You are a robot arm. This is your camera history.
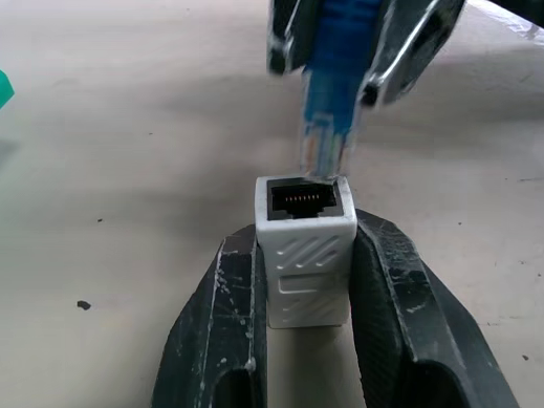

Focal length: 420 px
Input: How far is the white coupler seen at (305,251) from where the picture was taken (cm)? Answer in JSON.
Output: {"estimate_cm": 8.4}
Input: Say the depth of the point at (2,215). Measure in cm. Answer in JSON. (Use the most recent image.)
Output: {"estimate_cm": 13.0}
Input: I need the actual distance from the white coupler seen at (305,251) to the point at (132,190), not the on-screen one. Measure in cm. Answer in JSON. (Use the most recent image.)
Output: {"estimate_cm": 7.6}
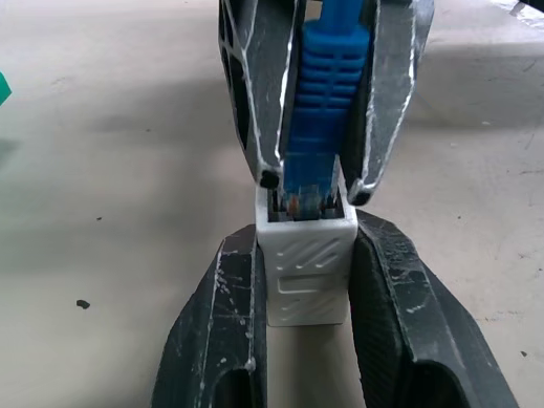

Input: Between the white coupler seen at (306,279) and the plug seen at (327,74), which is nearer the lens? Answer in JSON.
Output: {"estimate": "plug"}
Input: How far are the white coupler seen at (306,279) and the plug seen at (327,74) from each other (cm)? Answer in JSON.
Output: {"estimate_cm": 4.3}
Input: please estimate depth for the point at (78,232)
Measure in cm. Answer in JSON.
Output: {"estimate_cm": 12.2}
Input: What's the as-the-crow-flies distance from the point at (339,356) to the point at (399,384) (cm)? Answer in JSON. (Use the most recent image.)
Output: {"estimate_cm": 3.5}
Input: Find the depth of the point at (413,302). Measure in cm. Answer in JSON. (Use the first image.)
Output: {"estimate_cm": 6.5}
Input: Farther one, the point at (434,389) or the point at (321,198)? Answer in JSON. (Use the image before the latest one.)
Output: {"estimate": "point at (321,198)"}
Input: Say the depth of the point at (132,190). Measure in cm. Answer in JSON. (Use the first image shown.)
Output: {"estimate_cm": 13.7}
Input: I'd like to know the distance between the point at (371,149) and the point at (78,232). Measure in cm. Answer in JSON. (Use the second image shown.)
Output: {"estimate_cm": 9.4}
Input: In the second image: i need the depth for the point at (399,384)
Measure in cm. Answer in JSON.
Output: {"estimate_cm": 6.0}
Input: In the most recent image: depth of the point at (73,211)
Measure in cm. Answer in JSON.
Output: {"estimate_cm": 12.9}
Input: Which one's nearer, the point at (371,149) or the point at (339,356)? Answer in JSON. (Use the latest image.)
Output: {"estimate": "point at (371,149)"}
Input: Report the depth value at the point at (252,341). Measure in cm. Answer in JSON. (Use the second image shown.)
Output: {"estimate_cm": 6.2}
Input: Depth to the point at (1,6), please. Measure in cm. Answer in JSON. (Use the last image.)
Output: {"estimate_cm": 27.5}
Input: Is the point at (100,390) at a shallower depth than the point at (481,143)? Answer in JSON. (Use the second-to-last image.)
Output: {"estimate": true}
